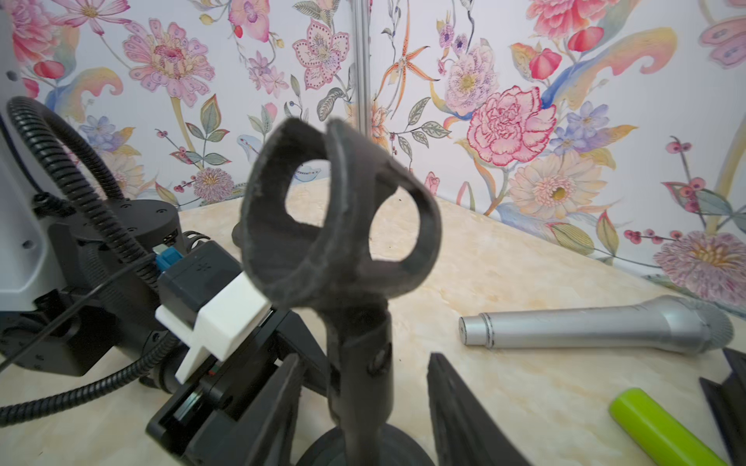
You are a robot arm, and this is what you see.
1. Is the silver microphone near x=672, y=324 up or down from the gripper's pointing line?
The gripper should go down.
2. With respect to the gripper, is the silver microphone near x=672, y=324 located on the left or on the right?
Right, as far as I can tell.
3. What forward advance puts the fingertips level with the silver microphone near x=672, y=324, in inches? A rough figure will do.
That'd be 5 inches.
